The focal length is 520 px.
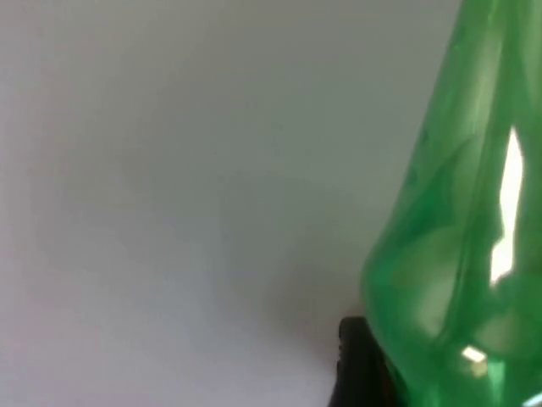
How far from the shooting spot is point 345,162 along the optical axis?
109 mm

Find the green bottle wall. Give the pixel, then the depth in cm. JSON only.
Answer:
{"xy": [457, 255], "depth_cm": 11.9}

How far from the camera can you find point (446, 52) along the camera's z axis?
0.106 m

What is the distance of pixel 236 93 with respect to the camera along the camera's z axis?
103 millimetres

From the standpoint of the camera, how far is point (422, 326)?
0.121m

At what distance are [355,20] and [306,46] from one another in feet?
0.034

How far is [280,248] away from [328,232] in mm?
11

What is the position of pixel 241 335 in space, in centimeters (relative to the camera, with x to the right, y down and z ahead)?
(-0.7, 2.8, 11.9)

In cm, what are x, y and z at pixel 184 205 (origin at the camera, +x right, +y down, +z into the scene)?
(-1.9, -0.2, 10.9)

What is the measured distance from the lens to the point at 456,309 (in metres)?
0.121

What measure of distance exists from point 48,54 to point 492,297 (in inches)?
4.23

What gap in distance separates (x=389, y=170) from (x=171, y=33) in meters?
0.052

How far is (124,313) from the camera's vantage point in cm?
11.5

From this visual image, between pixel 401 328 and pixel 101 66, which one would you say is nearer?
pixel 101 66

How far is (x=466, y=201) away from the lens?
0.116 metres

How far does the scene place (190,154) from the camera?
0.106 metres
